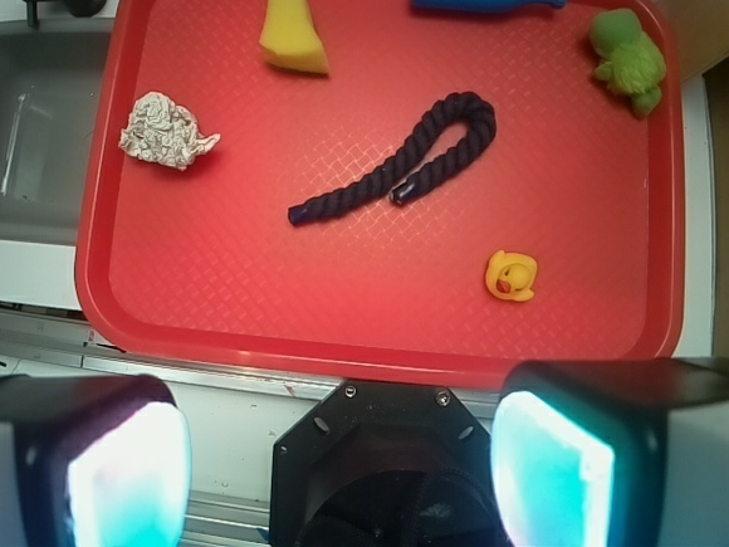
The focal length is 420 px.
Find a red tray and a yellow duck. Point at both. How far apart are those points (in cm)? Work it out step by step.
Red tray: pixel (361, 352), depth ≈ 27.8 cm
Yellow duck: pixel (510, 276), depth ≈ 26.7 cm
Offset across the image ≈ 10.9 cm
Depth offset = 27.8 - 26.7 = 1.1 cm
Straight-line distance = √(offset across the image² + depth offset²) = √(10.9² + 1.1²) = 11.0 cm
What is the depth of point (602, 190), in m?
0.288
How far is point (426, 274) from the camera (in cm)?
28.5
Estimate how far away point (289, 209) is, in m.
0.286
